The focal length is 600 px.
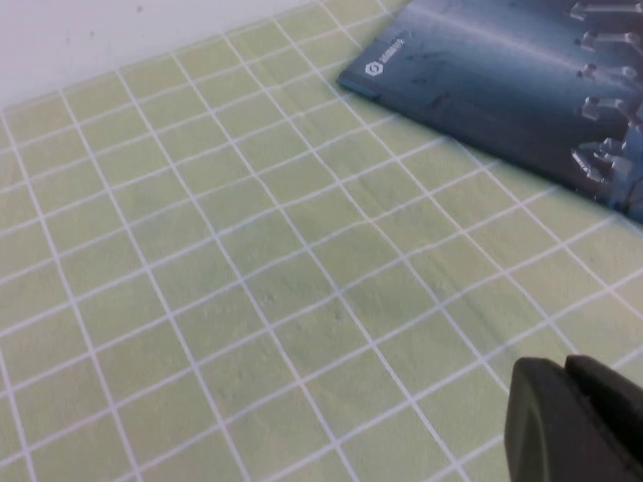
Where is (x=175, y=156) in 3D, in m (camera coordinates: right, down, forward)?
(-0.121, -0.079, 0.512)

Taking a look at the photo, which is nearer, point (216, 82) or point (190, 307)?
point (190, 307)

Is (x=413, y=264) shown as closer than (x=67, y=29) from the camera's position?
Yes

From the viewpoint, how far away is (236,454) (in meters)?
0.344

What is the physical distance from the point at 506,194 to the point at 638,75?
0.194m

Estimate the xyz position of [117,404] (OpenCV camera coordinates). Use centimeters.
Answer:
(-12.1, 9.4, 36.9)

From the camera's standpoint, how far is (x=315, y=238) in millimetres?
443

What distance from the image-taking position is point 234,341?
15.41 inches

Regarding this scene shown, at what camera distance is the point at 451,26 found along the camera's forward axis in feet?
1.971

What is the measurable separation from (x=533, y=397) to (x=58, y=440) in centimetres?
33.2

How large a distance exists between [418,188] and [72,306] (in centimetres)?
26.5

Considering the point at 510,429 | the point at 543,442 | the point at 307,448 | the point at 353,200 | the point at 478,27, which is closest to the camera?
the point at 543,442

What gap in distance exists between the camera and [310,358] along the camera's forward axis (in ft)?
1.245

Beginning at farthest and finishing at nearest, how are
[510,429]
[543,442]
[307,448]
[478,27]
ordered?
[478,27] > [307,448] > [510,429] > [543,442]

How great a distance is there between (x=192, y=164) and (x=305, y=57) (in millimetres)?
172

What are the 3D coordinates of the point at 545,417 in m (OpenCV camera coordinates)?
(0.033, 0.024, 0.088)

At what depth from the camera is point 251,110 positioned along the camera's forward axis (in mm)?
545

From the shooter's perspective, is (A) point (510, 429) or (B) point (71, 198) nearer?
(A) point (510, 429)

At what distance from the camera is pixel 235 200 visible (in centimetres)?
47.4

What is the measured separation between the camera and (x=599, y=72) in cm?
54.1

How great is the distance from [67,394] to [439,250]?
25.9 centimetres

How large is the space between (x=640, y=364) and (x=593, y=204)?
0.425 ft

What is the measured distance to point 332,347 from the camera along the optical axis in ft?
1.258
